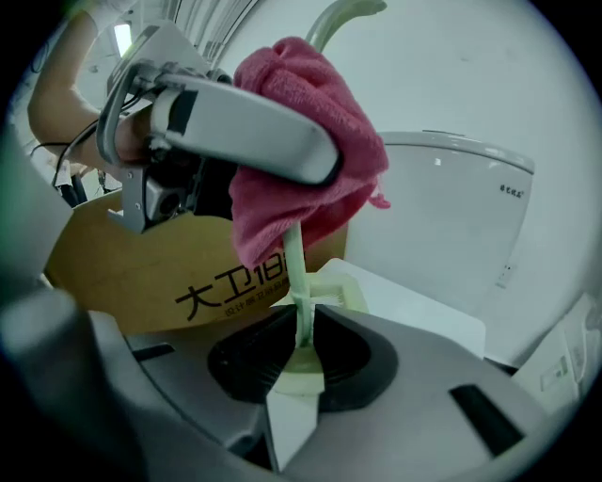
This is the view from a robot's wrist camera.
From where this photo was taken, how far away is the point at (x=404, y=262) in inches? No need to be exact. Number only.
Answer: 11
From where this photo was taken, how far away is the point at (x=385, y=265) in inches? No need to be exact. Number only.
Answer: 12
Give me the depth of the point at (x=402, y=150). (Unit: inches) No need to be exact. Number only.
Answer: 8
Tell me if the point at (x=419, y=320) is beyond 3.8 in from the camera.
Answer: yes
